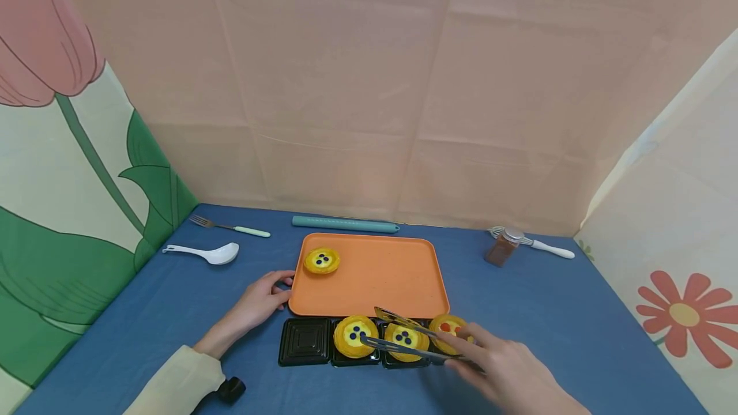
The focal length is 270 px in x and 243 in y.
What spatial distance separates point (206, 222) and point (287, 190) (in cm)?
20.8

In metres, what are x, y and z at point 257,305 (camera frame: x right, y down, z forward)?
(-0.179, 0.168, 0.422)

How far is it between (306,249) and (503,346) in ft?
1.36

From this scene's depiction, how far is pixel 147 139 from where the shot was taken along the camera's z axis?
20.48 inches

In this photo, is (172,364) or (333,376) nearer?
(172,364)

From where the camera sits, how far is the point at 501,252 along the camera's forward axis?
2.050ft

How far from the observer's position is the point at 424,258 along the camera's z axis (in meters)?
0.63

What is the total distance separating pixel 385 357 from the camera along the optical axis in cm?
44.6

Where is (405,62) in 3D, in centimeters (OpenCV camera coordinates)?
(5.2, -26.3, 44.9)

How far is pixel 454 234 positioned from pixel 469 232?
42 millimetres

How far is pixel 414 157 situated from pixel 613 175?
1.668ft

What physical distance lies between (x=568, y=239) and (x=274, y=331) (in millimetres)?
788

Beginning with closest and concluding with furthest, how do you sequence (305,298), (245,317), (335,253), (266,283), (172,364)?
(172,364), (245,317), (266,283), (305,298), (335,253)

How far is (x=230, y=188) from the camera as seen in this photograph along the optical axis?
65.6 centimetres

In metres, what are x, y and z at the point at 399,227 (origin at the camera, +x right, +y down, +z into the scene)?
(0.066, 0.057, 0.705)

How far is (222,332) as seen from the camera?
0.38m

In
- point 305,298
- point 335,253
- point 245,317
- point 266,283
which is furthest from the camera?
point 335,253

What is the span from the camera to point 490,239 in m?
0.71

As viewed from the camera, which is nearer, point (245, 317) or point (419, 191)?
point (245, 317)

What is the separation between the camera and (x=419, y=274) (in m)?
0.59

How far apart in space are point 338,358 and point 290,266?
0.22 meters

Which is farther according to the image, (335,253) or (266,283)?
(335,253)

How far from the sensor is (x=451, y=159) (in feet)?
1.93
